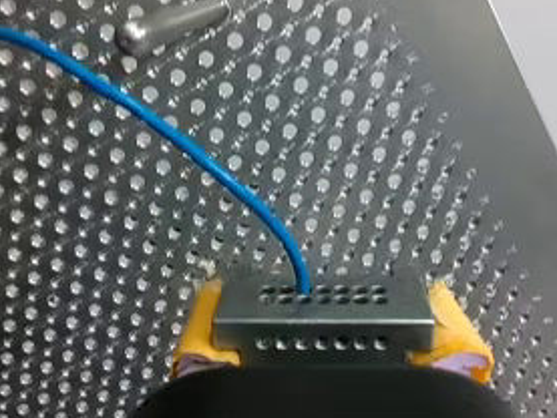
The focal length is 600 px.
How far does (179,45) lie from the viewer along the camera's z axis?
35.2 cm

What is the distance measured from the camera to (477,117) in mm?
354

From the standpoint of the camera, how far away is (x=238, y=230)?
39.5 centimetres

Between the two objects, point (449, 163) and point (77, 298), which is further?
point (77, 298)

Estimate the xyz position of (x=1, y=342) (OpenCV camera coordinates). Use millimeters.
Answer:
(-195, 94, 439)

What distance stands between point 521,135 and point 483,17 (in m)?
0.074

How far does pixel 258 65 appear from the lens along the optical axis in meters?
0.353

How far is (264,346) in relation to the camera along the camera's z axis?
0.111 metres

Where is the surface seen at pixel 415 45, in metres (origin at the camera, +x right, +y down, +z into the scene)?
(0.078, -0.093, 0.341)

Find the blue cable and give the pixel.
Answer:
(186, 149)

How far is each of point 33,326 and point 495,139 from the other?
0.333m

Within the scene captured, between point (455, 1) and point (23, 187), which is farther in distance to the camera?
point (23, 187)

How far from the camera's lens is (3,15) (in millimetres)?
354

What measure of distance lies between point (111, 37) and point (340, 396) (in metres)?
0.314

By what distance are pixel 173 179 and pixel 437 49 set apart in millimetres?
177

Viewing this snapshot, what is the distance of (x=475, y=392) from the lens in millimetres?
83

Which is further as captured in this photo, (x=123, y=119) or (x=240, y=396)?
(x=123, y=119)

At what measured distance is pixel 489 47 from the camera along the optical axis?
1.110 ft

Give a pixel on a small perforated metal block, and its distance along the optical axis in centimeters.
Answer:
(322, 316), 10.8 centimeters
